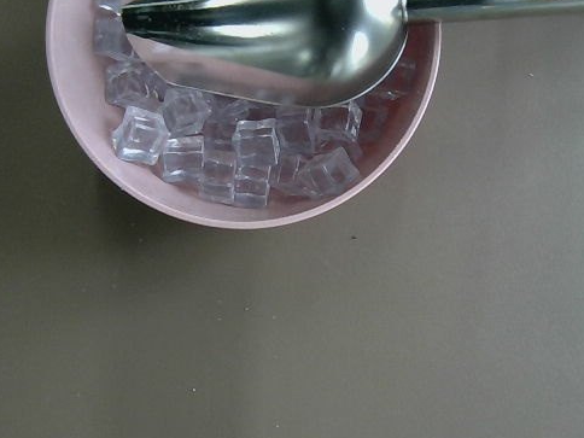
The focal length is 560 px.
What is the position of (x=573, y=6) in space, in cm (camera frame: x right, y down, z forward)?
(12.9, -9.7, 25.0)

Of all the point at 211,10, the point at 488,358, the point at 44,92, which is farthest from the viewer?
the point at 44,92

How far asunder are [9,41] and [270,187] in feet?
0.71

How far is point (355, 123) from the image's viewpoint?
0.31m

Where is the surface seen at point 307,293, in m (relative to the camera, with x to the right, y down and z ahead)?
(0.010, 0.050, 0.371)

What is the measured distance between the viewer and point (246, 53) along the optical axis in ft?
0.94

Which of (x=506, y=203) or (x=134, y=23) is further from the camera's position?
(x=506, y=203)

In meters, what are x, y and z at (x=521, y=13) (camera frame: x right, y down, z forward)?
(0.108, -0.096, 0.259)

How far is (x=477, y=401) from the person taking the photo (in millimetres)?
360

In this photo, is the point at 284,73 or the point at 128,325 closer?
the point at 284,73

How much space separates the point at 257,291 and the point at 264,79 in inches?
5.75

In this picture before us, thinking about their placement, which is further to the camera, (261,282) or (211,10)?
(261,282)

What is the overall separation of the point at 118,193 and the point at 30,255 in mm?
71

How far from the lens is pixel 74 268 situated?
37.8 cm

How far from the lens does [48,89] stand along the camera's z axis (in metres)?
0.39

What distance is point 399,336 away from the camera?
36.6 centimetres

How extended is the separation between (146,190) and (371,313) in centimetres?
16.6

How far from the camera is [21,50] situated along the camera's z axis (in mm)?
392

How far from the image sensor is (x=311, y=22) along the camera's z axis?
0.27 metres

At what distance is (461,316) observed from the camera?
0.36 m

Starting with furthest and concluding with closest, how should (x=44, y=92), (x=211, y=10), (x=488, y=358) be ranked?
(x=44, y=92)
(x=488, y=358)
(x=211, y=10)

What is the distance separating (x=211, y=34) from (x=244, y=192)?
8.9 cm

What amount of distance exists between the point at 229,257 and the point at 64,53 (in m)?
0.15
